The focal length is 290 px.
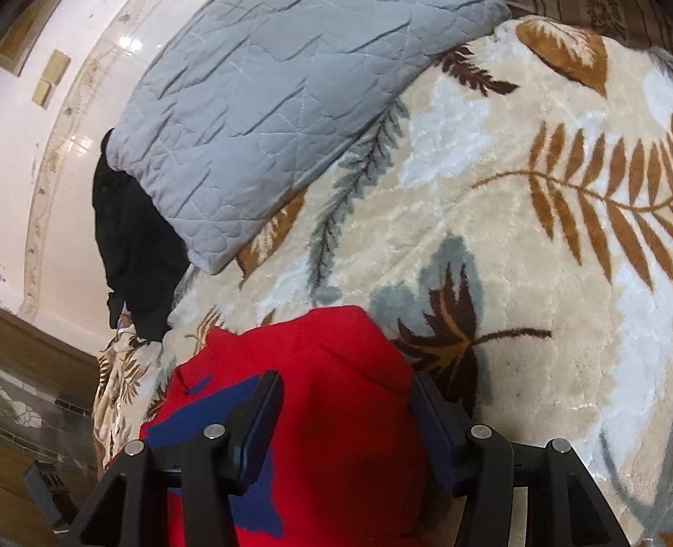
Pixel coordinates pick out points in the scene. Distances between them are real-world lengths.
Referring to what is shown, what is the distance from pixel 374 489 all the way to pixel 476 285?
117mm

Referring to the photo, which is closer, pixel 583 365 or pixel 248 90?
pixel 583 365

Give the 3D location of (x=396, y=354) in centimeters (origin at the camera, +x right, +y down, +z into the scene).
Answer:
(3.2, 4.2, 14.5)

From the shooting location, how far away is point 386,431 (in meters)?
0.121

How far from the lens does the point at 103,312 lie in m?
0.928

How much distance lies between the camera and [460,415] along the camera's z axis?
7.9 cm

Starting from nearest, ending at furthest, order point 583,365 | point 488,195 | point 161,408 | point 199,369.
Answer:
point 583,365
point 488,195
point 199,369
point 161,408

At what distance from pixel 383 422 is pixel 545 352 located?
8.6 centimetres

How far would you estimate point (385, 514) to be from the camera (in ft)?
0.313

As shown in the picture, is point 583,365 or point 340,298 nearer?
point 583,365

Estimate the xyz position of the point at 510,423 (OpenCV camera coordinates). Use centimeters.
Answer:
(7.9, 6.6, 9.9)

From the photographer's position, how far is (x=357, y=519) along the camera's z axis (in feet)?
0.314

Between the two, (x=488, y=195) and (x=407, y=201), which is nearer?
(x=488, y=195)

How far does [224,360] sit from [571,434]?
0.265 meters

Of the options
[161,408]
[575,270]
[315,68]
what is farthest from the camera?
[161,408]

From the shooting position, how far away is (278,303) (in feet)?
0.835

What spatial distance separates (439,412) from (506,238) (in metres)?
0.108

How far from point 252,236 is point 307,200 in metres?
0.078

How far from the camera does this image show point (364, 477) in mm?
108

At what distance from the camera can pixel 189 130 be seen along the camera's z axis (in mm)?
285

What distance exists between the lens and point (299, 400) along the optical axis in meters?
0.146

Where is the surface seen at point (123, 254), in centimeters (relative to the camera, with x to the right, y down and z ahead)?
(-41.0, -4.8, 44.1)

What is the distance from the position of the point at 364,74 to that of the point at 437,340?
0.850ft
